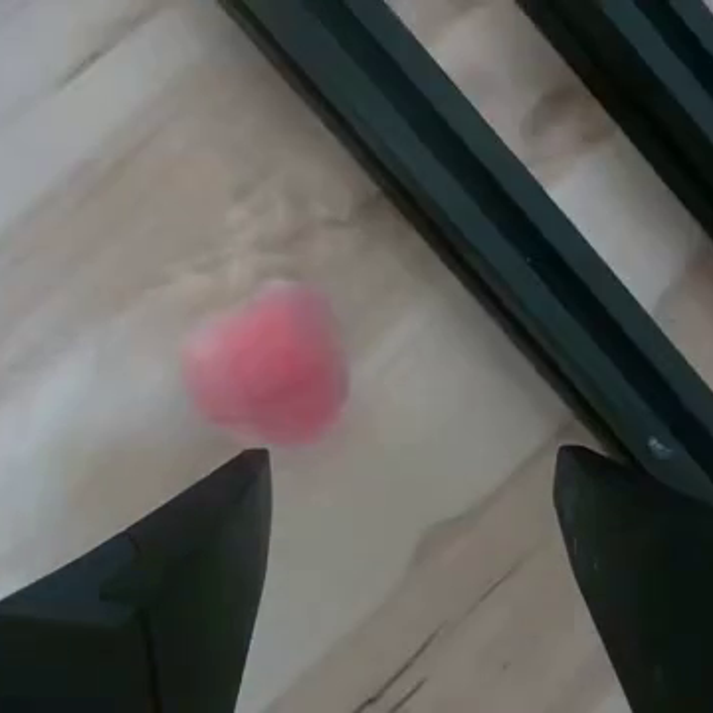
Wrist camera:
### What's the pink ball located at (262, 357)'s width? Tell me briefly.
Probably around 35 mm.

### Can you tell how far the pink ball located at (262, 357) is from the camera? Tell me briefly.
Depth: 145 mm.

